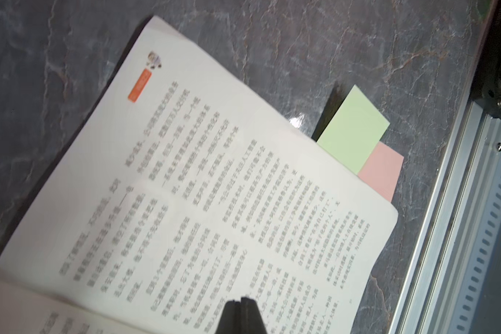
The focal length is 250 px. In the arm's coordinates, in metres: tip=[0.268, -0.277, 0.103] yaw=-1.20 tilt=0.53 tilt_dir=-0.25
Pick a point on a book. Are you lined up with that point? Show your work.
Book: at (193, 207)
Going straight down, the gripper lands at: (202, 241)
Offset right in the picture ≈ -0.006 m
Offset up in the picture ≈ 0.023 m
Picture right, in the arm's axes = (cos(yaw), sin(yaw)) = (cos(-1.20), sin(-1.20)) = (0.362, -0.932)
Picture up, in the arm's axes = (-sin(yaw), cos(yaw)) = (0.932, 0.362)
Move = offset right · picture right + offset up · picture up = -0.006 · (0.362, -0.932) + 0.023 · (0.932, 0.362) = (0.019, 0.014) m
Target = tip + move = (0.268, -0.277) + (0.019, 0.014) = (0.287, -0.263) m
Distance to move = √(0.019² + 0.014²) = 0.024 m
Lined up (within 0.02 m)? 0.024 ≥ 0.02, so no
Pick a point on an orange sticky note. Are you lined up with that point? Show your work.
Orange sticky note: at (379, 174)
Going straight down, the gripper lands at: (202, 241)
Offset right in the picture ≈ 0.170 m
Offset up in the picture ≈ 0.041 m
Picture right, in the arm's axes = (cos(yaw), sin(yaw)) = (cos(-1.20), sin(-1.20)) = (0.362, -0.932)
Picture up, in the arm's axes = (-sin(yaw), cos(yaw)) = (0.932, 0.362)
Move = offset right · picture right + offset up · picture up = 0.170 · (0.362, -0.932) + 0.041 · (0.932, 0.362) = (0.100, -0.144) m
Target = tip + move = (0.268, -0.277) + (0.100, -0.144) = (0.368, -0.421) m
Distance to move = √(0.100² + (-0.144)²) = 0.175 m
Lined up (within 0.02 m)? 0.175 ≥ 0.02, so no
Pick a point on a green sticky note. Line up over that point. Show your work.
Green sticky note: at (354, 131)
Going straight down, the gripper lands at: (202, 241)
Offset right in the picture ≈ 0.131 m
Offset up in the picture ≈ 0.078 m
Picture right, in the arm's axes = (cos(yaw), sin(yaw)) = (cos(-1.20), sin(-1.20)) = (0.362, -0.932)
Picture up, in the arm's axes = (-sin(yaw), cos(yaw)) = (0.932, 0.362)
Move = offset right · picture right + offset up · picture up = 0.131 · (0.362, -0.932) + 0.078 · (0.932, 0.362) = (0.120, -0.094) m
Target = tip + move = (0.268, -0.277) + (0.120, -0.094) = (0.388, -0.371) m
Distance to move = √(0.120² + (-0.094)²) = 0.152 m
Lined up already (within 0.02 m)? 0.152 ≥ 0.02, so no
